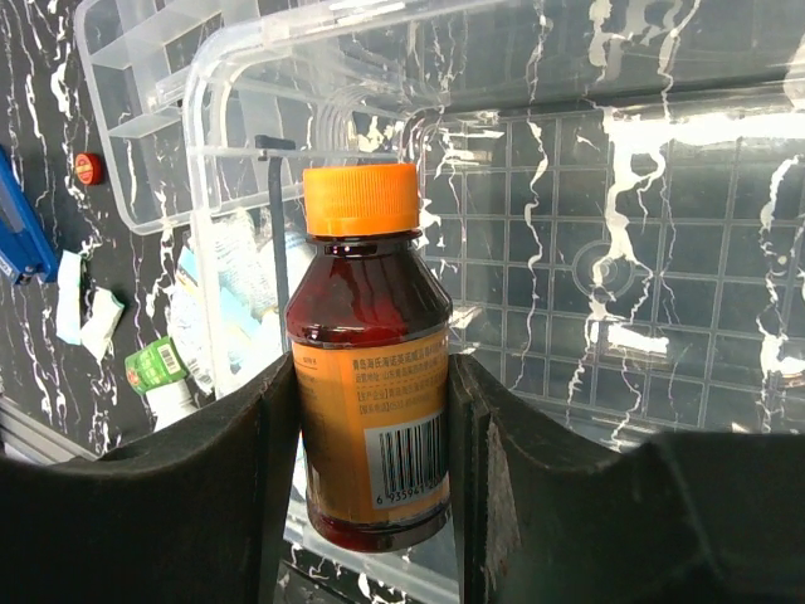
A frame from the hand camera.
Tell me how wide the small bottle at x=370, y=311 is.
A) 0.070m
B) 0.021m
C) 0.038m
C
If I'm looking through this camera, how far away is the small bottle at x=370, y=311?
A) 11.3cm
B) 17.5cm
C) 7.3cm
A
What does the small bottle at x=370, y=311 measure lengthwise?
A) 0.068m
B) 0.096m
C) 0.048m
B
